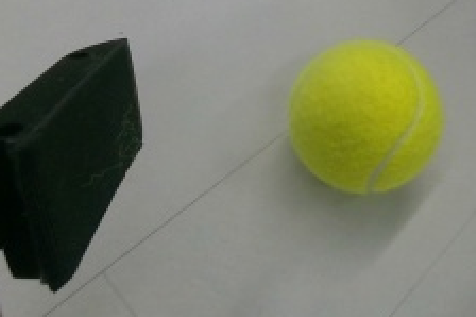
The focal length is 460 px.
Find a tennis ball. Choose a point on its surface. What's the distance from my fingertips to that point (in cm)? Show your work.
Where the fingertips would meet: at (322, 84), depth ≈ 10.8 cm
Tennis ball: at (366, 107), depth ≈ 17.3 cm
Ahead = object depth - fingertip depth = 17.3 - 10.8 = 6.5 cm
Right of the fingertips ≈ 2.0 cm
Down from the fingertips ≈ 0.6 cm
Total distance = √(ahead² + right² + down²) = √(6.5² + 2.0² + 0.6²) = 6.8 cm
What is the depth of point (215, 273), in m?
0.188
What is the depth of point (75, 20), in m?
0.249
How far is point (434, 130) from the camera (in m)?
0.186
